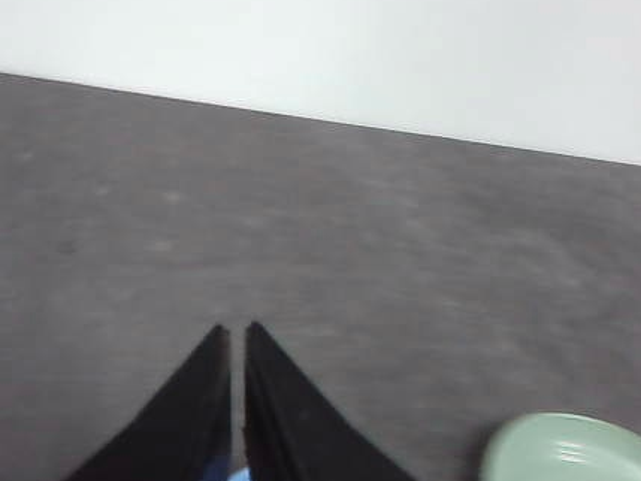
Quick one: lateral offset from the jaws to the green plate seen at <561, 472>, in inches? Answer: right 8.7 inches
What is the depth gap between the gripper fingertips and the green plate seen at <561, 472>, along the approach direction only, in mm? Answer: 263 millimetres
